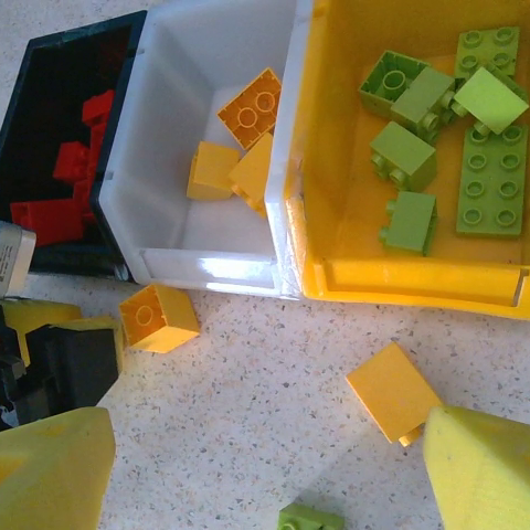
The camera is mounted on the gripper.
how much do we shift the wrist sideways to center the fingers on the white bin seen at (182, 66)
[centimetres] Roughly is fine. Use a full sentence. The lateral move that lines the hand up with the white bin seen at (182, 66) is 6cm to the left.
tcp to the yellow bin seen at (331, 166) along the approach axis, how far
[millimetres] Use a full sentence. For the fingertips to be even with the yellow bin seen at (331, 166), the arm must advance 177mm.
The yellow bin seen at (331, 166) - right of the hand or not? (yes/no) Yes.
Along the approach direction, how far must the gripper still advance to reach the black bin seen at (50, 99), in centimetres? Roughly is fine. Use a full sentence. Along the gripper's pointing direction, the black bin seen at (50, 99) lies ahead of the fingertips by 30cm.
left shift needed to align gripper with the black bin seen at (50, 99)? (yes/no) Yes.
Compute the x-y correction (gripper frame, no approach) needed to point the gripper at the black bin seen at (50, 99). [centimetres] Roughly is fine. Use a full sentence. The in-plane displacement from the gripper axis to the black bin seen at (50, 99) amounts to 17cm to the left and 4cm up.
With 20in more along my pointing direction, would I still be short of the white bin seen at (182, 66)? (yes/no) No.
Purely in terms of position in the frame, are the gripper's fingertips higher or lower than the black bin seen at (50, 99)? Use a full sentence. The gripper's fingertips are lower in the frame.
